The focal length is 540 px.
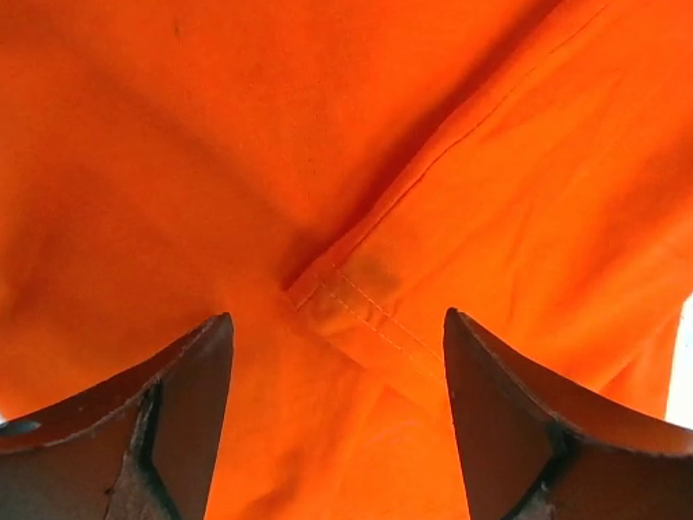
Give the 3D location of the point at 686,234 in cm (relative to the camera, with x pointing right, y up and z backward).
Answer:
(11.9, 0.9, -18.7)

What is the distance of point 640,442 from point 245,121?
11.0cm

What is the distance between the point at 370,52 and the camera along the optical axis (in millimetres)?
140

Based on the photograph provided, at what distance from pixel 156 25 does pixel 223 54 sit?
1.6cm

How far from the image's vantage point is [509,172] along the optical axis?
0.533ft

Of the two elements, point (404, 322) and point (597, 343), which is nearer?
point (404, 322)

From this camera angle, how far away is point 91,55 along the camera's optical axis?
0.119 meters

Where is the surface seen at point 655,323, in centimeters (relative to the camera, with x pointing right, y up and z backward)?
(11.6, -2.4, -20.2)

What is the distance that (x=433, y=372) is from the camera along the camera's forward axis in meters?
0.183

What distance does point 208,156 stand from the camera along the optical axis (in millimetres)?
137

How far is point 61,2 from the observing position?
113 millimetres

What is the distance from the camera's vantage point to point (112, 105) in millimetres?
124

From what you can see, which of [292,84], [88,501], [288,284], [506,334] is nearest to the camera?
[88,501]

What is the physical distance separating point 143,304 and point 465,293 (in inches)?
3.92

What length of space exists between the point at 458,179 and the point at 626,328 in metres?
0.096

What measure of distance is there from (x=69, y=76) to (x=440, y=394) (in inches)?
5.79

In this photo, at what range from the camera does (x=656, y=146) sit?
17.7 centimetres

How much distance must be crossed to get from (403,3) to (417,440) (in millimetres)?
145

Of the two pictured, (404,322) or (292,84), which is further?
(404,322)

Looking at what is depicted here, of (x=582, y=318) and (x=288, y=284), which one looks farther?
(x=582, y=318)

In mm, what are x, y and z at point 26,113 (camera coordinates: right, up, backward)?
(-72, 33, -120)

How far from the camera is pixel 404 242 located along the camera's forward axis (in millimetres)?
161

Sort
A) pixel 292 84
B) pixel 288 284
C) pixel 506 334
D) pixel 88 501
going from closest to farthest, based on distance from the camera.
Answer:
pixel 88 501
pixel 292 84
pixel 288 284
pixel 506 334
